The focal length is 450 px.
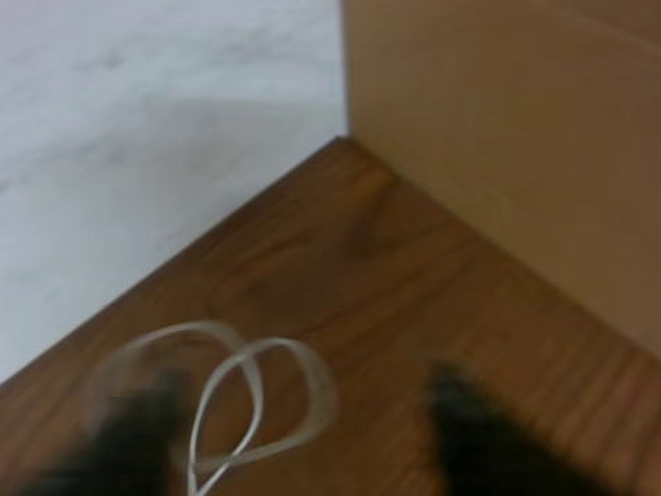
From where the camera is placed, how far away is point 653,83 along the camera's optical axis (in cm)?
20.3

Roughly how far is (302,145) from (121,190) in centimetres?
16.0

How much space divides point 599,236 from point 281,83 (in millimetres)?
226

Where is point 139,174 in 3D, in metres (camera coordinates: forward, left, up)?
(0.275, 0.121, 0.047)

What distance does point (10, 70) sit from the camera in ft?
0.618

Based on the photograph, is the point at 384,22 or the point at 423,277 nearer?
the point at 384,22

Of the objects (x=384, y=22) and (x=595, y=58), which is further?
(x=384, y=22)

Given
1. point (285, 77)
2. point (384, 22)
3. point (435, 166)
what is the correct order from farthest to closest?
point (435, 166) → point (285, 77) → point (384, 22)

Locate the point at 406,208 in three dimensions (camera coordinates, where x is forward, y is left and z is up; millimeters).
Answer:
(367, -61, 32)

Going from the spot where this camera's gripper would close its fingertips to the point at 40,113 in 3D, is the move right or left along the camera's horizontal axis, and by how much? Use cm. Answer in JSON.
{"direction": "left", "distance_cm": 13.6}

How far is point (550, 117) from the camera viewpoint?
0.249 metres

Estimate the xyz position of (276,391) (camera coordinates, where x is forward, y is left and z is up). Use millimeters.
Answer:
(292, 36, -95)

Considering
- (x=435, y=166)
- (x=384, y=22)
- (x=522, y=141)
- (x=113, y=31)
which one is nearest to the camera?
(x=113, y=31)

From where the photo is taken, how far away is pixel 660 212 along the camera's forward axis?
0.777 feet

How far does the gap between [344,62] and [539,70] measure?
0.519 ft

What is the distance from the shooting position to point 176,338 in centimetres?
31.4

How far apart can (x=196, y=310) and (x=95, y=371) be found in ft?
0.265

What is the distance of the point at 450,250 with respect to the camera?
13.56 inches

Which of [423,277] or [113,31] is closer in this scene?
[113,31]

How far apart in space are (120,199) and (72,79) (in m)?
0.084

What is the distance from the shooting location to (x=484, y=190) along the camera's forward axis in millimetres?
323

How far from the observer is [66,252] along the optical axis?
0.886 feet

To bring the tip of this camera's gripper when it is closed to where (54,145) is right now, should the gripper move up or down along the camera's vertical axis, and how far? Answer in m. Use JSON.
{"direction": "up", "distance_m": 0.089}

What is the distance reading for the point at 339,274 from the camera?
336 millimetres

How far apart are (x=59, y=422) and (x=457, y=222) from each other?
32.0cm

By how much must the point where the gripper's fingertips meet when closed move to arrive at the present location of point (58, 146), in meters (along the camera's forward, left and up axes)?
(0.130, 0.137, 0.088)

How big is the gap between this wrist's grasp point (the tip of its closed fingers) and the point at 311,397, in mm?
205
